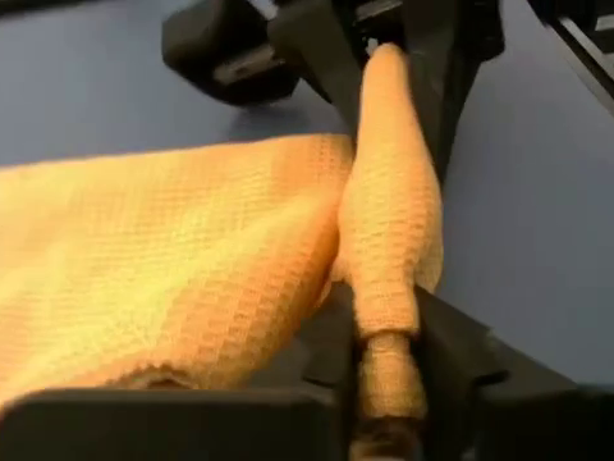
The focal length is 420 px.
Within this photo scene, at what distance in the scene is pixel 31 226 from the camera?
0.20 metres

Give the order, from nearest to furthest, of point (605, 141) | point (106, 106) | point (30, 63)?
point (605, 141) → point (106, 106) → point (30, 63)

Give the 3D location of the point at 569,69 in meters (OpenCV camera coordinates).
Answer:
(0.128, -0.078, 0.192)

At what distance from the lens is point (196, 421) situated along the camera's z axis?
0.04 m

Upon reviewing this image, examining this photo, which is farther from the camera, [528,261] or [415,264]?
[528,261]

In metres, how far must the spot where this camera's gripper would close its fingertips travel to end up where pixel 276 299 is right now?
0.03

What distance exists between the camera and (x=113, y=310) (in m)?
0.15

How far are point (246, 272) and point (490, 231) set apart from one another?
0.08m

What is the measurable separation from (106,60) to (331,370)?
34.8 cm

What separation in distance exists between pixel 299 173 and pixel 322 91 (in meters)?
0.04

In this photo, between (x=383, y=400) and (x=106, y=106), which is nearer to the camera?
(x=383, y=400)

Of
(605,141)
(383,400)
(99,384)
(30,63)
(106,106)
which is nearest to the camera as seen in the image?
(383,400)

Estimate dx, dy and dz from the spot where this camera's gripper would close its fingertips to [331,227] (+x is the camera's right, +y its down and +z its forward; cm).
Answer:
(-0.9, -2.1, 2.6)

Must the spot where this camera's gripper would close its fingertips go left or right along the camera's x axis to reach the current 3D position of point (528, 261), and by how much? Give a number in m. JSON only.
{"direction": "right", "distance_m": 0.053}

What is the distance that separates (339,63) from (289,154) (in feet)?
0.13

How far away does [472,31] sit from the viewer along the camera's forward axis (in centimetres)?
15.7

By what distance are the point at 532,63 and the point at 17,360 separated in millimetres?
258

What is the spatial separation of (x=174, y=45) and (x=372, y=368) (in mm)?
184

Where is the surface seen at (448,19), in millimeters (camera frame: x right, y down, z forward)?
(53, -78, 151)

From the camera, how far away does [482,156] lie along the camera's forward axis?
165 millimetres

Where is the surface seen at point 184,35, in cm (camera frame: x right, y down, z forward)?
(-5.8, -9.3, 20.1)

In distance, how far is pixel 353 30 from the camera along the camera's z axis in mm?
164

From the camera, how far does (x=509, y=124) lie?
0.17 m

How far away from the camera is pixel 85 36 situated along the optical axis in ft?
1.26

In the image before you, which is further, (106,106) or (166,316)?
(106,106)

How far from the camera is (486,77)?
0.20 m

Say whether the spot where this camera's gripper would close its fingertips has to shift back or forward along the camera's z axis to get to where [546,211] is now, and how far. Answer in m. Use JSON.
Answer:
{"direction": "forward", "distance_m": 0.030}
